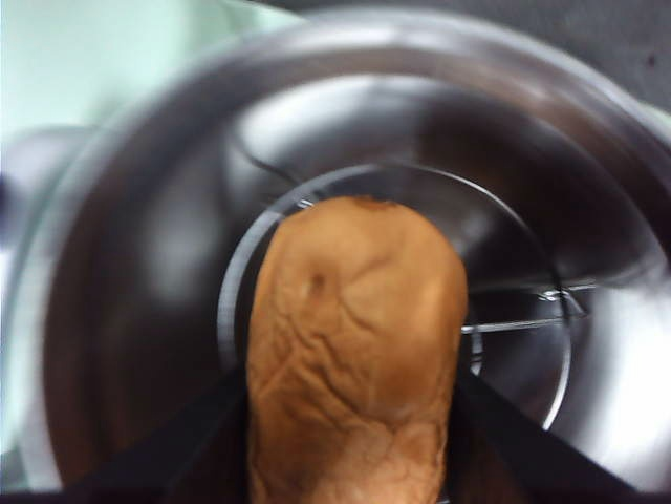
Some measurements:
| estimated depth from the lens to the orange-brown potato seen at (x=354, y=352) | 4 inches. |
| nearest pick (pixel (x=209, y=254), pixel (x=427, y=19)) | Pixel (x=427, y=19). |
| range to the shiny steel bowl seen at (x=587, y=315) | 6 inches. |
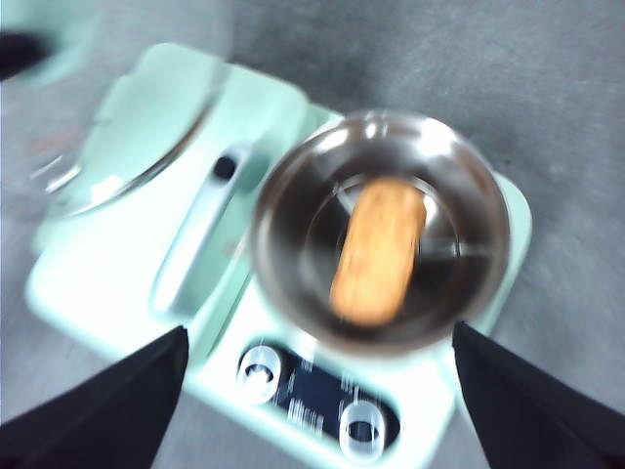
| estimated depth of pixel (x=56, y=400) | 3 inches. |
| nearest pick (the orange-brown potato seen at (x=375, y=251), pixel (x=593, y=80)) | The orange-brown potato seen at (x=375, y=251). |
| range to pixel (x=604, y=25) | 15 inches. |
